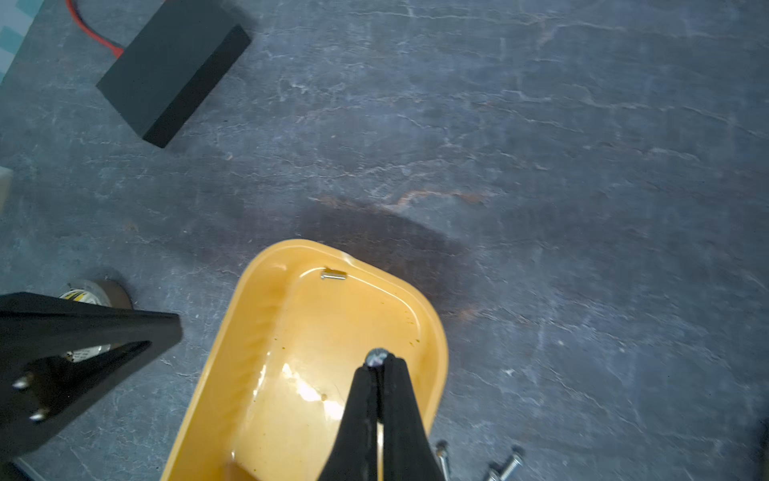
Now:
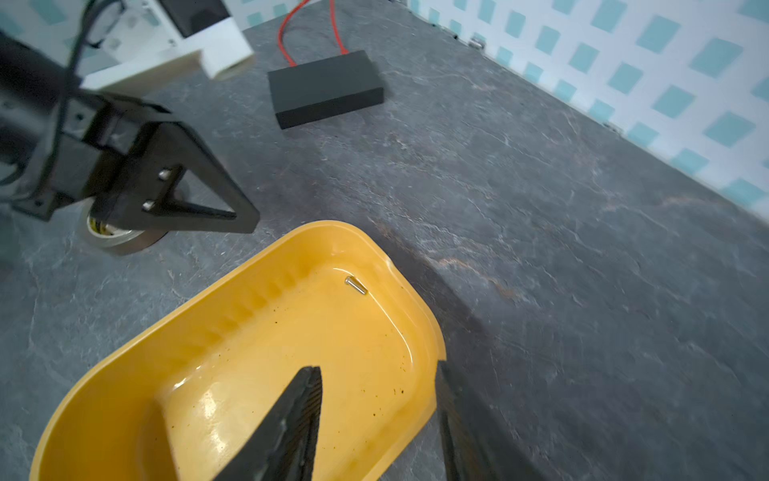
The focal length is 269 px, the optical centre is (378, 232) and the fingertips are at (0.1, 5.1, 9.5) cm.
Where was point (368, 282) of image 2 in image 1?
[342, 267]
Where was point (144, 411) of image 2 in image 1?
[226, 475]
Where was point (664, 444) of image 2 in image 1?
[644, 256]
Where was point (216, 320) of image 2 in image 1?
[232, 382]
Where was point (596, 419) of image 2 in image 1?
[584, 268]
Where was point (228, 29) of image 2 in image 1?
out of view
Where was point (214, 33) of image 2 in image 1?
out of view
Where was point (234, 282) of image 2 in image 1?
[226, 344]
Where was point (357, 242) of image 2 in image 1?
[308, 251]
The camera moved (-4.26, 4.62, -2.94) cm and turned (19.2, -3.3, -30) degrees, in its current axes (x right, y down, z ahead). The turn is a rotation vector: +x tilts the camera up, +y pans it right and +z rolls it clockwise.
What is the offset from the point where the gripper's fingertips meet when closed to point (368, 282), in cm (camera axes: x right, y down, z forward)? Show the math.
Same point in image 1: (342, 267)
Lens distortion: small
With the camera's turn undone = (342, 267) rotated by (-19.2, 3.3, 30) degrees = (316, 340)
Shift in y = 340 − 282 = 58 px
Pixels from centre = 340 − 232 = 108 px
Depth = (focal length × move down − pixels from centre × move ahead) / shift = (269 × 4.62 − 108 × (-2.94)) / 58 = (1242.78 − (-317.52)) / 58 = 1560.3 / 58 = 26.9 cm
Right of the camera ≈ -1.0 cm
Down from the camera ≈ 4.7 cm
Offset = (right, down, depth) − fingertips = (-1.0, 4.7, 26.9) − (0.1, 5.1, 9.5) = (-1.1, -0.4, 17.4) cm
Between the fingers? no
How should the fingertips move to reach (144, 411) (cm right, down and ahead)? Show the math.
Same point in image 1: (226, 475)
Lens distortion: small, but non-square pixels can throw off triangulation
Depth by eye ≈ 21.3 cm
Right of the camera ≈ -18.5 cm
Down from the camera ≈ 13.3 cm
Offset = (right, down, depth) − fingertips = (-18.5, 13.3, 21.3) − (0.1, 5.1, 9.5) = (-18.6, 8.2, 11.8) cm
Between the fingers? no
